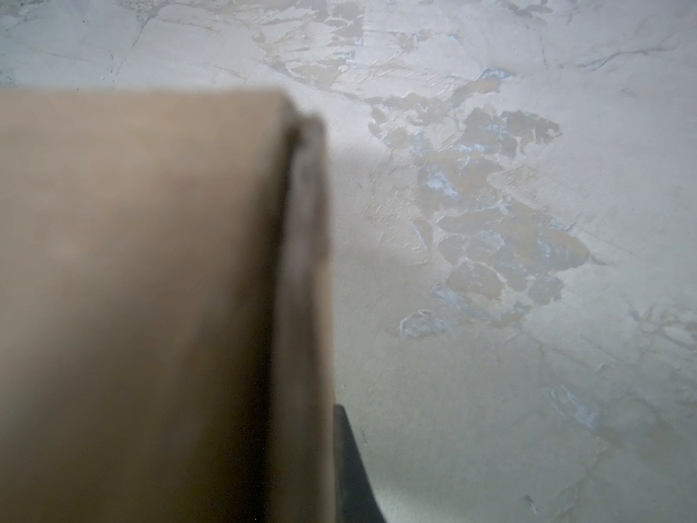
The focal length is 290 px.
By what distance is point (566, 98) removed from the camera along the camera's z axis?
22.0 centimetres

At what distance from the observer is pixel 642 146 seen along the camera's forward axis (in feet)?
0.67

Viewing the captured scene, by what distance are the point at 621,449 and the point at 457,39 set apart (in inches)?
10.65

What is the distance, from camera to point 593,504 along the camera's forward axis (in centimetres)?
14.3

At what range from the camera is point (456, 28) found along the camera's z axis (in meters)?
0.25

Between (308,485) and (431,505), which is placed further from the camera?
(431,505)

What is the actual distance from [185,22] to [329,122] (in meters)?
0.20

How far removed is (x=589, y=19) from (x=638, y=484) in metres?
0.29

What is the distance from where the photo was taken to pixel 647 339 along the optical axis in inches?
6.51

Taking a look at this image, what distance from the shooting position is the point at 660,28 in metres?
0.24

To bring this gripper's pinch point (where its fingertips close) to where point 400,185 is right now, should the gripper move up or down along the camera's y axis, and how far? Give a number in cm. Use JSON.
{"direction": "up", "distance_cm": 9.7}

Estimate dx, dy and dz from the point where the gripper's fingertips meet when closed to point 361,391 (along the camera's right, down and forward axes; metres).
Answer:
(0.016, 0.016, 0.065)

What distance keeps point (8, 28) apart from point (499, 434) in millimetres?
576

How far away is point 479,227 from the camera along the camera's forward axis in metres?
0.19

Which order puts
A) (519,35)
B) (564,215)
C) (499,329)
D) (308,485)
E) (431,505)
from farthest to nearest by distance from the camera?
1. (519,35)
2. (564,215)
3. (499,329)
4. (431,505)
5. (308,485)

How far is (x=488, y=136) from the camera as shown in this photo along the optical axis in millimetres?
212

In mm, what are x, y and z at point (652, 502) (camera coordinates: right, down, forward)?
(131, 98, 143)

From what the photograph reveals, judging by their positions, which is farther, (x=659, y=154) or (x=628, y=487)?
(x=659, y=154)

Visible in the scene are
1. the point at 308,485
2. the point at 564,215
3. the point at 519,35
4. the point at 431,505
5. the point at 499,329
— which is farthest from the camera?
the point at 519,35

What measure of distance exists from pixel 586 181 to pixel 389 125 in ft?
0.42

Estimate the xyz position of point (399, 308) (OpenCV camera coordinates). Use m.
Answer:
(0.028, 0.025, 0.174)

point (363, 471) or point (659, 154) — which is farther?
point (659, 154)

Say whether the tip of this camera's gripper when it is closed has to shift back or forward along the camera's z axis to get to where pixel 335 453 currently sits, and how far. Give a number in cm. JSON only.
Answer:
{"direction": "back", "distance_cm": 2.0}

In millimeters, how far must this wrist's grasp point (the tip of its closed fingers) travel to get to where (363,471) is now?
28

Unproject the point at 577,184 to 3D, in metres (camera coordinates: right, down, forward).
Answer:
(0.141, -0.045, 0.197)

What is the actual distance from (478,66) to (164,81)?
0.27 m

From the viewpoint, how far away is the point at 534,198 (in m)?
0.19
